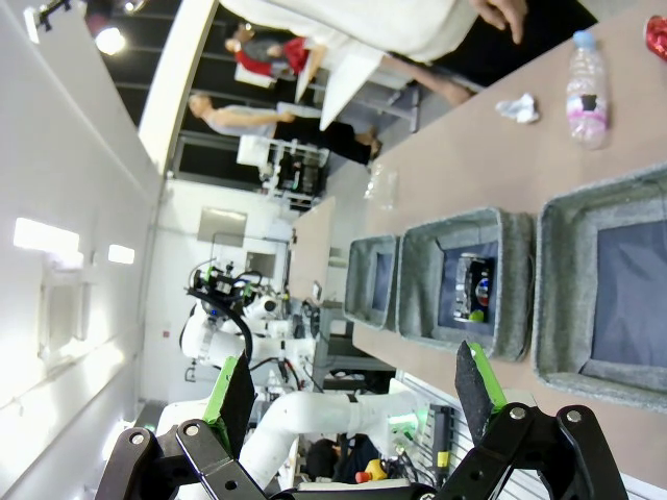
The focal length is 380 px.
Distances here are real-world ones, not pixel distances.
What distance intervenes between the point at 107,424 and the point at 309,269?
319.1cm

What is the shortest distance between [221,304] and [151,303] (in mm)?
4981

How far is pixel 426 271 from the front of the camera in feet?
2.52

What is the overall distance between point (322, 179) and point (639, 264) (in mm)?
4444

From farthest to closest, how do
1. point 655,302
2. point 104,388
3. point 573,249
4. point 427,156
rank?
point 104,388 > point 427,156 > point 573,249 > point 655,302

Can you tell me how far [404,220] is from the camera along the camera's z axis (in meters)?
0.95

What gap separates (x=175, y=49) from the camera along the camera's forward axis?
16.359ft

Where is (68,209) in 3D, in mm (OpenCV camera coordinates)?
(-2033, -363, 2439)

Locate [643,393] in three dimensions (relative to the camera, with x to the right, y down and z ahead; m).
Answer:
(0.317, 0.139, 0.276)

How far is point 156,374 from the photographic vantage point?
17.025ft

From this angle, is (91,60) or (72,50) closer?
(72,50)

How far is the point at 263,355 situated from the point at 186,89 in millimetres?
4705

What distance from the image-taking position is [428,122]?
2729mm

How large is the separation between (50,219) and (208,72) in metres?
3.88

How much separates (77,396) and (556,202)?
364.7cm

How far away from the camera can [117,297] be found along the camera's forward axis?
3864mm

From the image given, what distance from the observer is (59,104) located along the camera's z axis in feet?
6.41

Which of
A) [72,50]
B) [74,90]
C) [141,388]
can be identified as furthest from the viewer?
[141,388]

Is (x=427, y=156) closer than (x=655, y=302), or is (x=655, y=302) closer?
(x=655, y=302)

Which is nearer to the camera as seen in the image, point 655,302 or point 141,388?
point 655,302

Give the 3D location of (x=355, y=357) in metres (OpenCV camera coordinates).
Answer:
(0.132, 0.565, 2.096)

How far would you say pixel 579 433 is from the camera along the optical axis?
0.257 ft

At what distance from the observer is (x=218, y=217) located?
5443 millimetres
